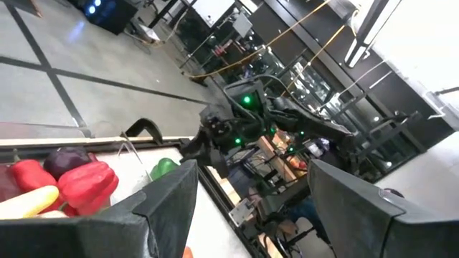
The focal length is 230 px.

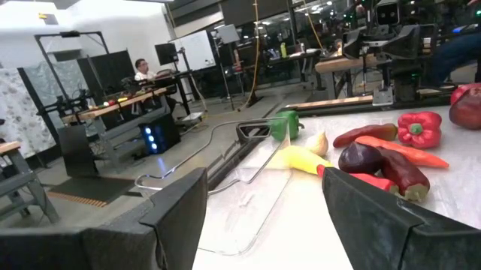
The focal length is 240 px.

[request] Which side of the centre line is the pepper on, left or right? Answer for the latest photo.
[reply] right
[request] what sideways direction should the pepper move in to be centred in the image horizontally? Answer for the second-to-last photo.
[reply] right
